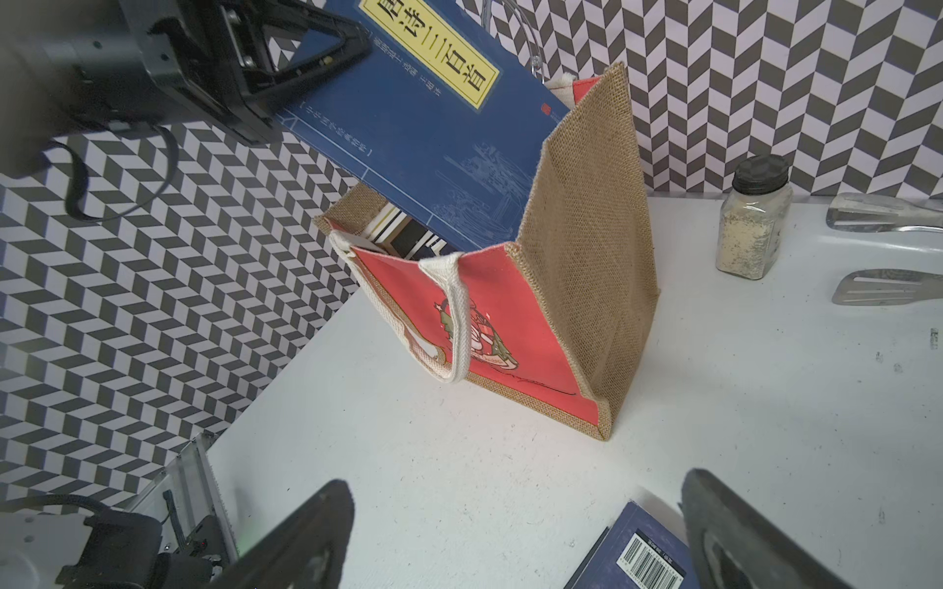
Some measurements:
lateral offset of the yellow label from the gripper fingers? left: 0.059 m
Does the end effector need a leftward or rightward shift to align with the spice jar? right
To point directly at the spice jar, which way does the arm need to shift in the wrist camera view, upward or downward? up
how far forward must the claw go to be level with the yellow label 0.219 m
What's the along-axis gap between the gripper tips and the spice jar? 0.260 m
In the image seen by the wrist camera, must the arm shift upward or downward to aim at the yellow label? up
